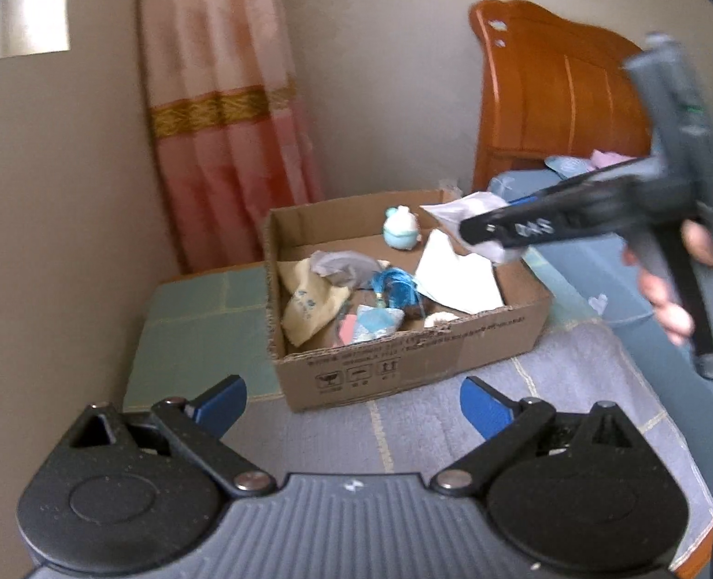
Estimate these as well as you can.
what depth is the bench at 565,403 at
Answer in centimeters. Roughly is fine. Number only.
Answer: 27
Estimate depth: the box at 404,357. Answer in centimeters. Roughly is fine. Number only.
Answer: 27
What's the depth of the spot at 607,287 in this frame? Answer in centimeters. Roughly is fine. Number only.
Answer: 63
